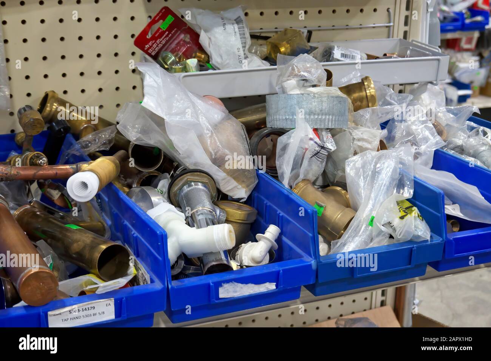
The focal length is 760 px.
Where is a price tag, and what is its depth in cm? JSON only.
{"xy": [82, 313], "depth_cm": 91.7}
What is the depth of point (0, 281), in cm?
94.2
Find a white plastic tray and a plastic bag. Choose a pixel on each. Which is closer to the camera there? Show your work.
White plastic tray: at (338, 70), depth ≈ 127.1 cm
Plastic bag: at (190, 131), depth ≈ 111.5 cm
Compare the depths: 111.5 < 127.1
Closer: plastic bag
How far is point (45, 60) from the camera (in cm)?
131.2
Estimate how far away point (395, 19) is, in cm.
151.5
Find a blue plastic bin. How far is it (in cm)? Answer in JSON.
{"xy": [275, 272], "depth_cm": 99.2}
